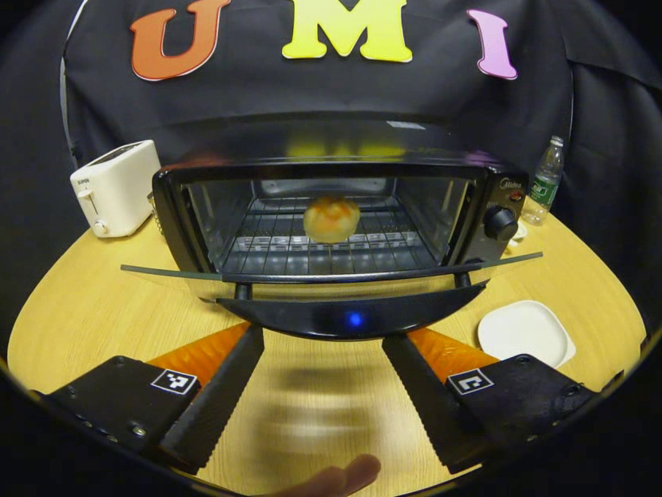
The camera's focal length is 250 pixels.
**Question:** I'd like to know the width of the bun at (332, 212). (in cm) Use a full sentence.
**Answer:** The bun at (332, 212) has a width of 6.1 centimeters.

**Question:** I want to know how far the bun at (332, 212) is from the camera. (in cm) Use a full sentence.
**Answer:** In camera coordinates, the bun at (332, 212) has a depth of 26.9 centimeters.

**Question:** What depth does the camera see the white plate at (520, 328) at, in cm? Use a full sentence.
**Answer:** The estimated depth of the white plate at (520, 328) from the camera is 20.7 centimeters.

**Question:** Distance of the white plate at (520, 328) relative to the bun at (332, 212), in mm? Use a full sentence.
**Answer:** A straight line from the bun at (332, 212) to the white plate at (520, 328) would be 276 millimeters long.

